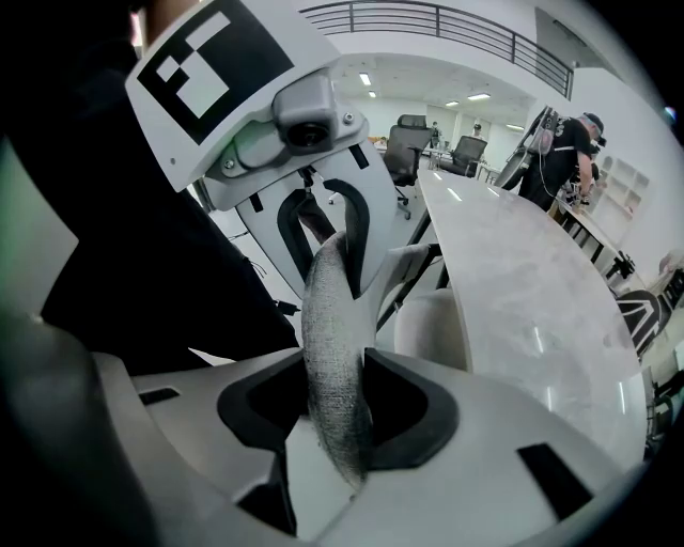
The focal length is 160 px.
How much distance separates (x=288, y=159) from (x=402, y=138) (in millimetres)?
2104

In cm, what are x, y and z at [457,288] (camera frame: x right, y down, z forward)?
(13.8, 2.1, 16.6)

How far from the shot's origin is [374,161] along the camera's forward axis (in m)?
0.089

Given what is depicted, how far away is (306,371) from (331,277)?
66mm

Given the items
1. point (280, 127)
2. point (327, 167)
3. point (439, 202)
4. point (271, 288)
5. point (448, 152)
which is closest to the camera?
point (280, 127)

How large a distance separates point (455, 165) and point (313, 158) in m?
3.106

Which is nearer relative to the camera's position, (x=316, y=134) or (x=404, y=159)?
(x=316, y=134)

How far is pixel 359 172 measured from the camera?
0.298 ft

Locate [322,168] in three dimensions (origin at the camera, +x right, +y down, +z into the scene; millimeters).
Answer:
(-11, -63, 89)

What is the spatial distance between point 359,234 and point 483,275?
19.5cm

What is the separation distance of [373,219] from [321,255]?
0.154ft

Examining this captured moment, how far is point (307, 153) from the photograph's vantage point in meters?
0.081

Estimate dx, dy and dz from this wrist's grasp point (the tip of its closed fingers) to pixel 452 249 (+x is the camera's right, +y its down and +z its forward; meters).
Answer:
(0.173, -0.085, 0.106)

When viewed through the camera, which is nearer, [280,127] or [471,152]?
[280,127]

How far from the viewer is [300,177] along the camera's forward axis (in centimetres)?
9.1

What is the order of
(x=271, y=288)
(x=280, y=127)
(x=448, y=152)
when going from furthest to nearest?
(x=448, y=152) > (x=271, y=288) > (x=280, y=127)

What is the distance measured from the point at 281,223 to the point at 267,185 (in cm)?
2.6

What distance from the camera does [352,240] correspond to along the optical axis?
12.4 cm

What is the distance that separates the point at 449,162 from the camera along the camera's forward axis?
2.082 metres

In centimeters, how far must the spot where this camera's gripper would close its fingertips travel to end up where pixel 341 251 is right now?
7.3

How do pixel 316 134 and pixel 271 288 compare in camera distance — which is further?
pixel 271 288

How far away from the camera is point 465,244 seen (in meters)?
0.221

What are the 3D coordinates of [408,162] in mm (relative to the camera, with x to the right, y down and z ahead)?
(720, -1151, 1460)

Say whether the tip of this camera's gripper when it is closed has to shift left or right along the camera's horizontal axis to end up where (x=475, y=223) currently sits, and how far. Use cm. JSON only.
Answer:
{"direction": "right", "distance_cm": 27.8}

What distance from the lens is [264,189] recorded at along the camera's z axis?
0.301 ft

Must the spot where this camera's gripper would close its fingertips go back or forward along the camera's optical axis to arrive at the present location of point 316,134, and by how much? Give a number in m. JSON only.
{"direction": "back", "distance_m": 0.036}

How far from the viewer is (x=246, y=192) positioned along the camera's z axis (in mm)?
89
